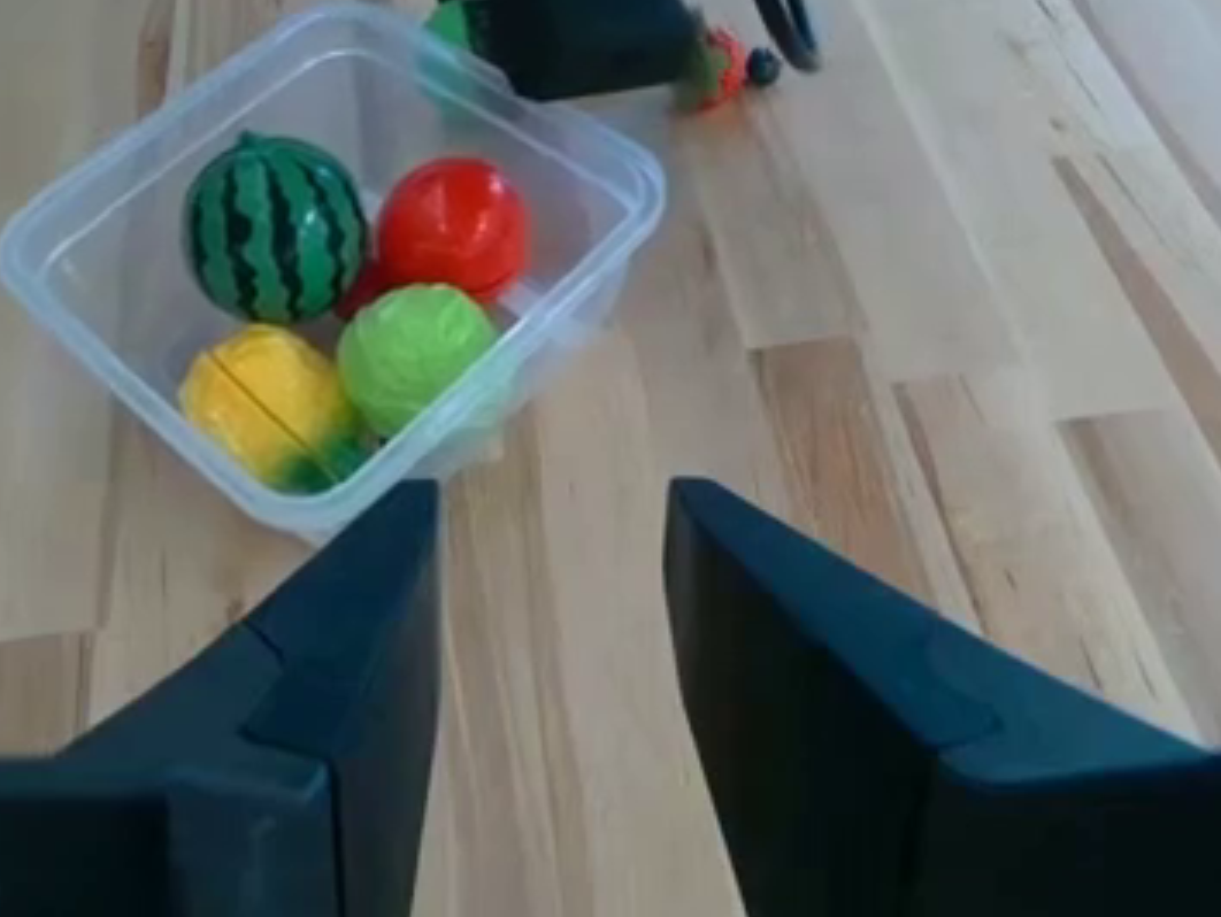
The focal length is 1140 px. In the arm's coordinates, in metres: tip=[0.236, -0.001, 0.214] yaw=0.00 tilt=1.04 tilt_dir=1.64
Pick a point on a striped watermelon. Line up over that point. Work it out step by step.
Striped watermelon: pixel (274, 222)
Going straight down, the gripper lands: below the image
Error right in the image ≈ -0.093 m
Error up in the image ≈ 0.207 m
Image right, in the arm's axes = (cos(yaw), sin(yaw)) = (cos(0.00), sin(0.00)) = (1.000, 0.000)
Image up, in the arm's axes = (-sin(yaw), cos(yaw)) = (0.000, 1.000)
Move = error right * image right + error up * image up = -0.093 * (1.000, 0.000) + 0.207 * (0.000, 1.000) = (-0.093, 0.207) m
Target = tip + move = (0.236, -0.001) + (-0.093, 0.207) = (0.143, 0.206) m
Distance to move = sqrt((-0.093)^2 + 0.207^2) = 0.227 m
Already lined up (within 0.02 m)? 0.227 >= 0.02, so no
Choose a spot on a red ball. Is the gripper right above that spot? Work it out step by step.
Red ball: pixel (450, 222)
Going straight down, the gripper lands: below the image
Error right in the image ≈ -0.037 m
Error up in the image ≈ 0.217 m
Image right, in the arm's axes = (cos(yaw), sin(yaw)) = (cos(0.00), sin(0.00)) = (1.000, 0.000)
Image up, in the arm's axes = (-sin(yaw), cos(yaw)) = (0.000, 1.000)
Move = error right * image right + error up * image up = -0.037 * (1.000, 0.000) + 0.217 * (0.000, 1.000) = (-0.037, 0.217) m
Target = tip + move = (0.236, -0.001) + (-0.037, 0.217) = (0.199, 0.216) m
Distance to move = sqrt((-0.037)^2 + 0.217^2) = 0.220 m
Lined up (within 0.02 m)? 0.220 >= 0.02, so no
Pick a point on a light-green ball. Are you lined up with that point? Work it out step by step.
Light-green ball: pixel (422, 349)
Going straight down, the gripper lands: below the image
Error right in the image ≈ -0.045 m
Error up in the image ≈ 0.162 m
Image right, in the arm's axes = (cos(yaw), sin(yaw)) = (cos(0.00), sin(0.00)) = (1.000, 0.000)
Image up, in the arm's axes = (-sin(yaw), cos(yaw)) = (0.000, 1.000)
Move = error right * image right + error up * image up = -0.045 * (1.000, 0.000) + 0.162 * (0.000, 1.000) = (-0.045, 0.162) m
Target = tip + move = (0.236, -0.001) + (-0.045, 0.162) = (0.191, 0.161) m
Distance to move = sqrt((-0.045)^2 + 0.162^2) = 0.168 m
Lined up (within 0.02 m)? 0.168 >= 0.02, so no
